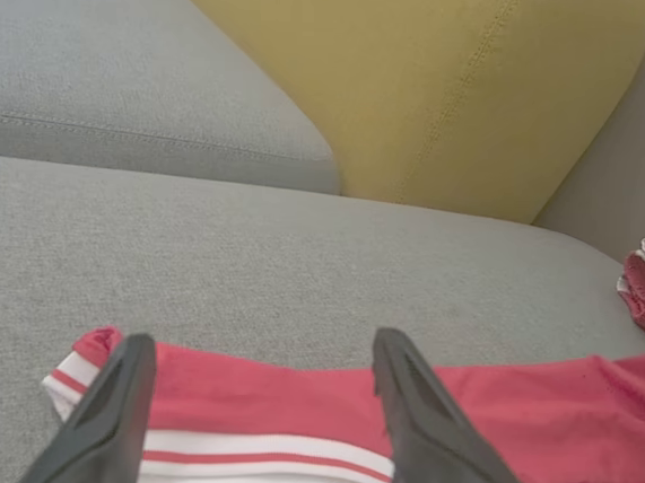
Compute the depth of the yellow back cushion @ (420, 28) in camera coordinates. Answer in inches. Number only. 28
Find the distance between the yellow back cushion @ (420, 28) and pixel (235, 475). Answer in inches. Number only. 25
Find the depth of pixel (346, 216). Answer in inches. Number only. 19
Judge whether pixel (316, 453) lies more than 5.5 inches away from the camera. Yep.
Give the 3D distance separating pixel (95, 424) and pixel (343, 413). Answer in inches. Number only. 7
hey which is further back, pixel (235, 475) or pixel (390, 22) pixel (390, 22)
